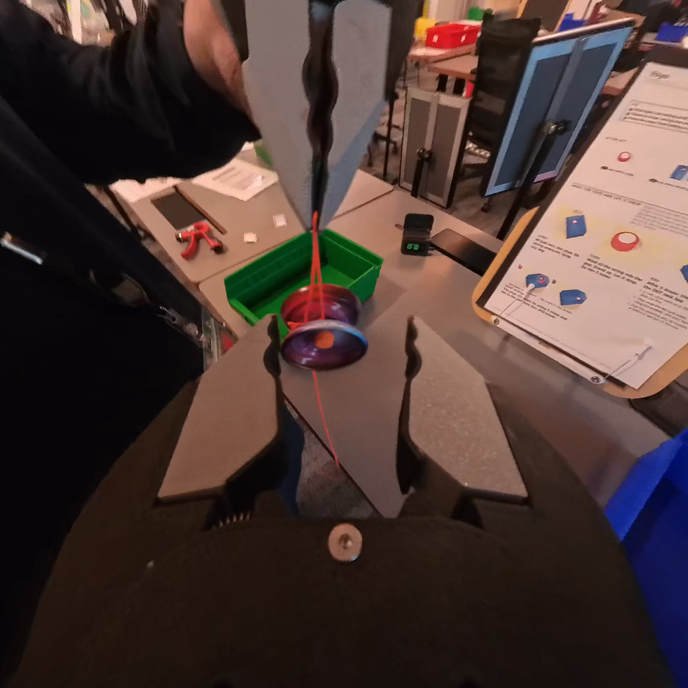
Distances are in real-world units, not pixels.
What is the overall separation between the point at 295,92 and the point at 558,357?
0.62m

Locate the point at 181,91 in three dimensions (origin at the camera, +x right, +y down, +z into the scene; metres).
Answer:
(-0.119, -0.186, 0.213)

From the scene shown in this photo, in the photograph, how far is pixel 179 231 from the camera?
0.89 metres

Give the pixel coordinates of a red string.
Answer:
(314, 257)

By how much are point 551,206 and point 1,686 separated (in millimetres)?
766

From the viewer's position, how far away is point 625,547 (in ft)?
1.35

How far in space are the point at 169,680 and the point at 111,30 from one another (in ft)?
18.68

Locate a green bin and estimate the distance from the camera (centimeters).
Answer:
(260, 283), 68.7 centimeters

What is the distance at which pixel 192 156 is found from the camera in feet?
0.87

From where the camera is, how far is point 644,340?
1.566 feet

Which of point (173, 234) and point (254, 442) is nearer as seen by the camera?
point (254, 442)

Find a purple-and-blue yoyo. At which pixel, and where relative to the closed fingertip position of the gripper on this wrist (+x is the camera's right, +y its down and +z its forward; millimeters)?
(324,335), offset (-8, 10, -33)

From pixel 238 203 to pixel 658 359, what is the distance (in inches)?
44.58

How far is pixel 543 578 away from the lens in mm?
46

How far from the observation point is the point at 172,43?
0.632 ft

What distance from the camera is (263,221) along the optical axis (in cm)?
91.8

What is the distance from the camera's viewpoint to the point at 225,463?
67 mm

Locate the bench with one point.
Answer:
(465,316)

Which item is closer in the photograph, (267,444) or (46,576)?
(267,444)

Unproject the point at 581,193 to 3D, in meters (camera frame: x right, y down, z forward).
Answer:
(0.408, -0.258, 0.496)

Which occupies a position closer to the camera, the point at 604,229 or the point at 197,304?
the point at 197,304
